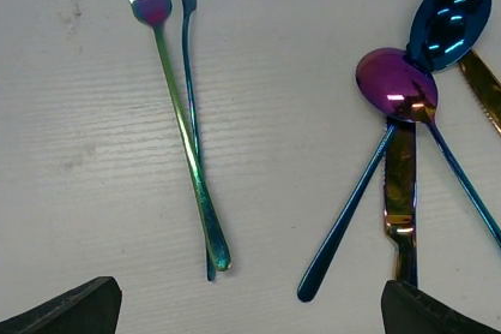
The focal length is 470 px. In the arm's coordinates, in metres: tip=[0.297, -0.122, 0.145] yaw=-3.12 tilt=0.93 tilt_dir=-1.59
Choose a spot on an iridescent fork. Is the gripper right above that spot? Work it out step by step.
Iridescent fork: at (181, 120)
Going straight down, the gripper lands at: (246, 275)
Error right in the image ~ -0.038 m
Error up in the image ~ 0.091 m
Image right, in the arm's axes = (cos(yaw), sin(yaw)) = (cos(-3.12), sin(-3.12)) = (-1.000, -0.022)
Image up, in the arm's axes = (-sin(yaw), cos(yaw)) = (0.022, -1.000)
Move = error right * image right + error up * image up = -0.038 * (-1.000, -0.022) + 0.091 * (0.022, -1.000) = (0.040, -0.090) m
New position = tip + move = (0.297, -0.122) + (0.040, -0.090) = (0.337, -0.212) m
Length of the move = sqrt(0.040**2 + (-0.090)**2) = 0.098 m
Lined up (within 0.02 m)? 0.098 >= 0.02, so no
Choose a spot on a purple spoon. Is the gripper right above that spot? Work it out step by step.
Purple spoon: at (394, 78)
Going straight down, the gripper lands at: (246, 275)
Error right in the image ~ 0.084 m
Error up in the image ~ 0.112 m
Image right, in the arm's axes = (cos(yaw), sin(yaw)) = (cos(-3.12), sin(-3.12)) = (-1.000, -0.022)
Image up, in the arm's axes = (-sin(yaw), cos(yaw)) = (0.022, -1.000)
Move = error right * image right + error up * image up = 0.084 * (-1.000, -0.022) + 0.112 * (0.022, -1.000) = (-0.082, -0.114) m
New position = tip + move = (0.297, -0.122) + (-0.082, -0.114) = (0.215, -0.236) m
Length of the move = sqrt((-0.082)**2 + (-0.114)**2) = 0.140 m
Lined up (within 0.02 m)? 0.140 >= 0.02, so no
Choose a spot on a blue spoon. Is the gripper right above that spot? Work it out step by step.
Blue spoon: at (450, 18)
Going straight down, the gripper lands at: (246, 275)
Error right in the image ~ 0.112 m
Error up in the image ~ 0.143 m
Image right, in the arm's axes = (cos(yaw), sin(yaw)) = (cos(-3.12), sin(-3.12)) = (-1.000, -0.022)
Image up, in the arm's axes = (-sin(yaw), cos(yaw)) = (0.022, -1.000)
Move = error right * image right + error up * image up = 0.112 * (-1.000, -0.022) + 0.143 * (0.022, -1.000) = (-0.109, -0.145) m
New position = tip + move = (0.297, -0.122) + (-0.109, -0.145) = (0.188, -0.267) m
Length of the move = sqrt((-0.109)**2 + (-0.145)**2) = 0.181 m
Lined up (within 0.02 m)? 0.181 >= 0.02, so no
